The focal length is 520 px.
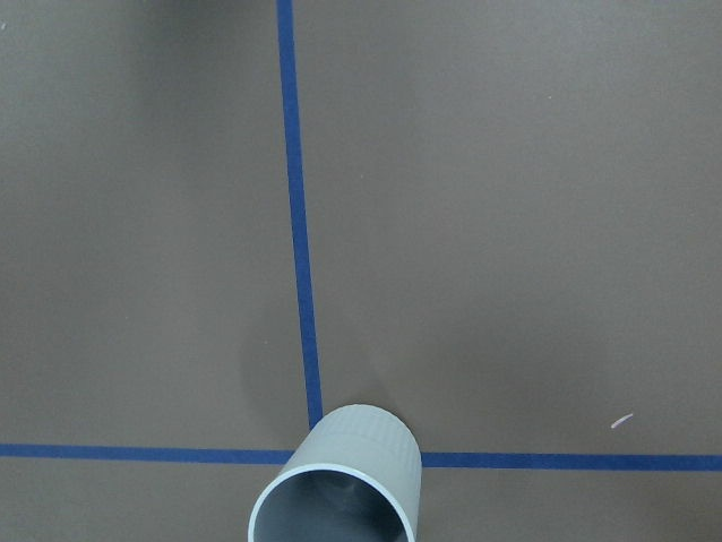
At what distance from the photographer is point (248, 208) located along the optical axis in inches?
13.47

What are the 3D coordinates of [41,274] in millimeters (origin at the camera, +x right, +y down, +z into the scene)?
(-228, 2, 373)

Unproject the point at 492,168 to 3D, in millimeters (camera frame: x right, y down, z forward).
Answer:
(79, -62, 314)

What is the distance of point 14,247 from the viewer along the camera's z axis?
0.374 meters

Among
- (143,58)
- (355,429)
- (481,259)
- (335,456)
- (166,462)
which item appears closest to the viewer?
(335,456)

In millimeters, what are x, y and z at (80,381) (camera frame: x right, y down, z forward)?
(-200, 79, 374)

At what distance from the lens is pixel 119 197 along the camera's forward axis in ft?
1.172

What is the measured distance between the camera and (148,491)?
1.224ft

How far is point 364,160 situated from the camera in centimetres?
32.7

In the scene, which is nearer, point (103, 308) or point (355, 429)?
point (355, 429)

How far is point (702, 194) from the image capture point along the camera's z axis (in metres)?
0.295

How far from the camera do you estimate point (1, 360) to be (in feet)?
1.261

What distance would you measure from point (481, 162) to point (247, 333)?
0.186 meters

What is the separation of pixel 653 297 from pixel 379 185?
0.573 feet

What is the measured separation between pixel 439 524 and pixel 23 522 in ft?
1.023

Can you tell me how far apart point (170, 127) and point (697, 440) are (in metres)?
0.381

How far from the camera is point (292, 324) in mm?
344

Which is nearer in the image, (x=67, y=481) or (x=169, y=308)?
(x=169, y=308)

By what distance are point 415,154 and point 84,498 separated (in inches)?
13.42

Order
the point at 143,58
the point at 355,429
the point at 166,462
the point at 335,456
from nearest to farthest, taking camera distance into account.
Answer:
the point at 335,456 → the point at 355,429 → the point at 143,58 → the point at 166,462

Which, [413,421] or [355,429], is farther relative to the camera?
[413,421]

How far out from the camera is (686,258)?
30.0 centimetres

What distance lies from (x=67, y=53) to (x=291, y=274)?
8.49 inches
